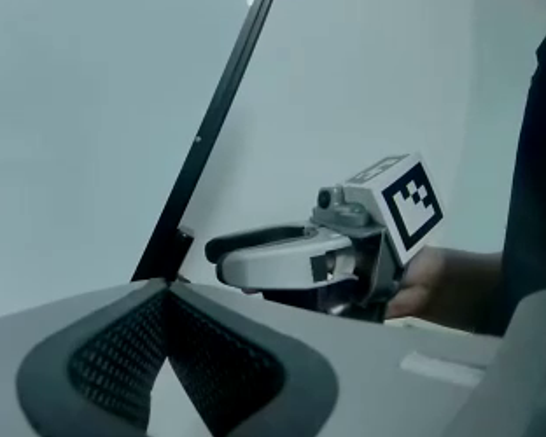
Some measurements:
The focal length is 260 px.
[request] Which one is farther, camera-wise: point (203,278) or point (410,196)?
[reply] That would be point (203,278).
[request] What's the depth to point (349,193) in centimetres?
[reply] Looks like 25 cm.
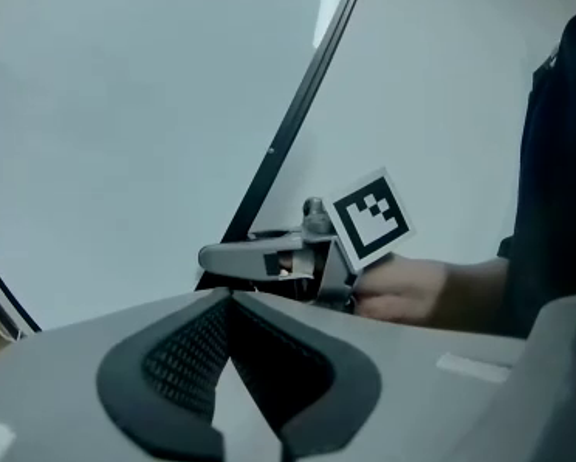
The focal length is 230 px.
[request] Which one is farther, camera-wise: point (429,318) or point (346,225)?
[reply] That would be point (429,318).
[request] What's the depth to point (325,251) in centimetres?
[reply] Looks like 21 cm.
